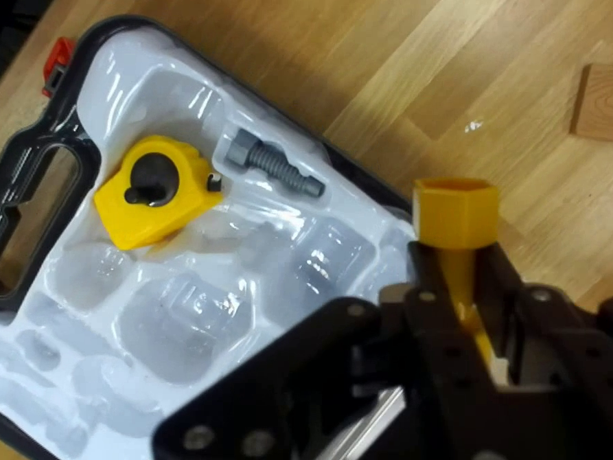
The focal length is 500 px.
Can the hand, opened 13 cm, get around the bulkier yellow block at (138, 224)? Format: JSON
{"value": true}
